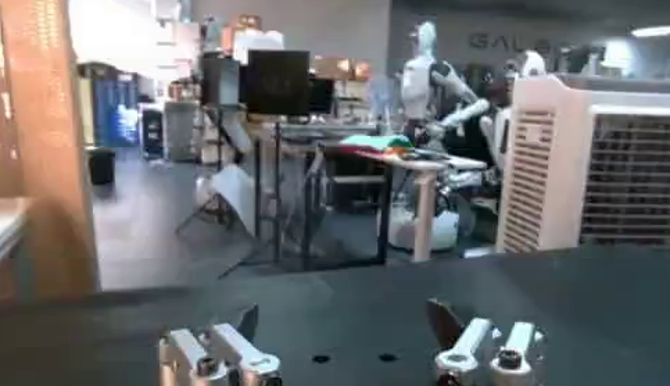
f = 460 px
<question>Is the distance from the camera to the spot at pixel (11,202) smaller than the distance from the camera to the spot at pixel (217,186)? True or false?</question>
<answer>True</answer>
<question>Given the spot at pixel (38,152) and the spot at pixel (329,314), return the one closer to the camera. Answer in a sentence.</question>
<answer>The nearer to the camera, of the spot at pixel (38,152) and the spot at pixel (329,314), is the spot at pixel (329,314).</answer>
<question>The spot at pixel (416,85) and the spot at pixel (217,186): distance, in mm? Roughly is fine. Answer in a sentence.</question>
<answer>The distance separating the spot at pixel (416,85) and the spot at pixel (217,186) is roughly 1664 millimeters.</answer>
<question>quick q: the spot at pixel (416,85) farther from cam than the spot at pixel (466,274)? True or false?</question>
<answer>True</answer>
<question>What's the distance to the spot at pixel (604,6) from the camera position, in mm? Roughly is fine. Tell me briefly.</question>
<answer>The spot at pixel (604,6) sits 6392 millimeters from the camera.</answer>
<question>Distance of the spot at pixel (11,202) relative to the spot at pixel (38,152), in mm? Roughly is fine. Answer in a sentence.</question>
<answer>Between the spot at pixel (38,152) and the spot at pixel (11,202), the distance is 130 millimeters.</answer>
